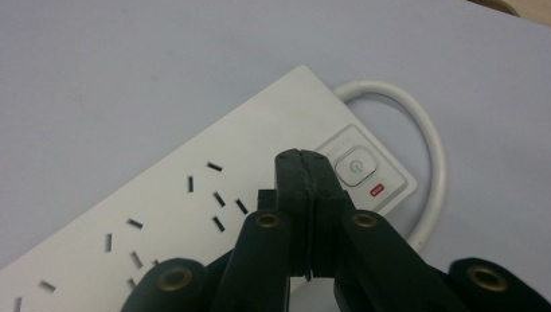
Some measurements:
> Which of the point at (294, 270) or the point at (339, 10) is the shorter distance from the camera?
point at (294, 270)
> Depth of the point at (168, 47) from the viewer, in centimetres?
19.7
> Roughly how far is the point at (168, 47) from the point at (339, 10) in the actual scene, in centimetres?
11.9
